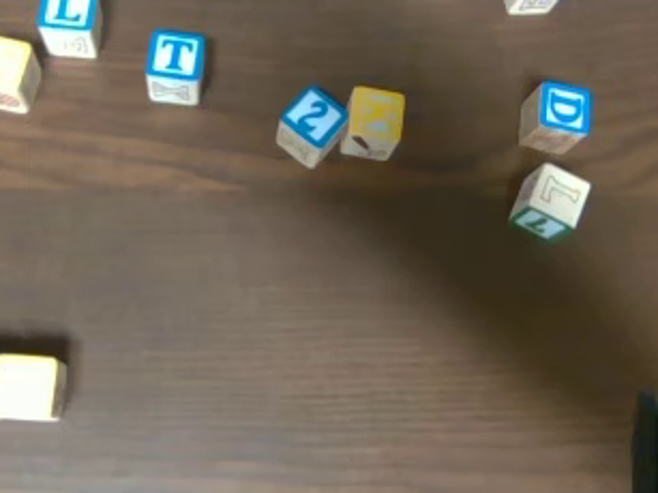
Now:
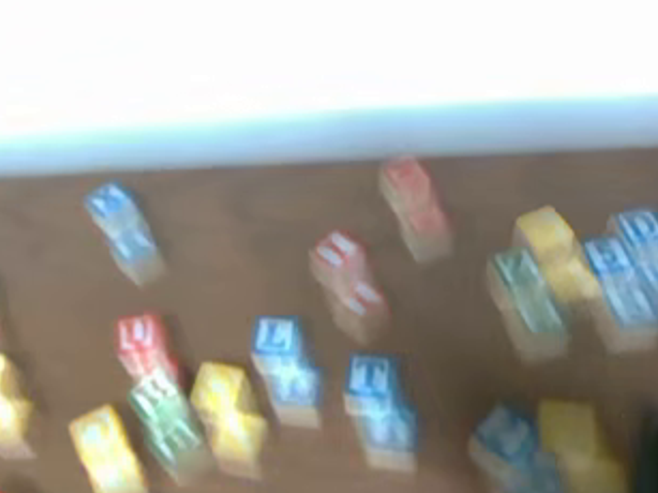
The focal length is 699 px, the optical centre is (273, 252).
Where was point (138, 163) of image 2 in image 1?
out of view
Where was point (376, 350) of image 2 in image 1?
[183, 27]
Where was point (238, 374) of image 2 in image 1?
[25, 51]
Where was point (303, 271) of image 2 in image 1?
out of view
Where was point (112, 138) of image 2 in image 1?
out of view
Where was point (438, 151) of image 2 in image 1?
out of view
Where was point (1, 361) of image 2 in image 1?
out of view
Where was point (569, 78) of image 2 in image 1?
out of view
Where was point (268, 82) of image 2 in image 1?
out of view
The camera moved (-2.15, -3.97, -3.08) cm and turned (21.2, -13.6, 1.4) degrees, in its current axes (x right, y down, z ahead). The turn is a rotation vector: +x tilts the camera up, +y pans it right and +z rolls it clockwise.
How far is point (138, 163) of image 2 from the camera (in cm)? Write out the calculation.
In image 1: out of view, so can't triangulate
Depth ≈ 63.1 cm
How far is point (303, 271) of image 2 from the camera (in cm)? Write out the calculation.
In image 1: out of view, so can't triangulate
Depth ≈ 53.8 cm
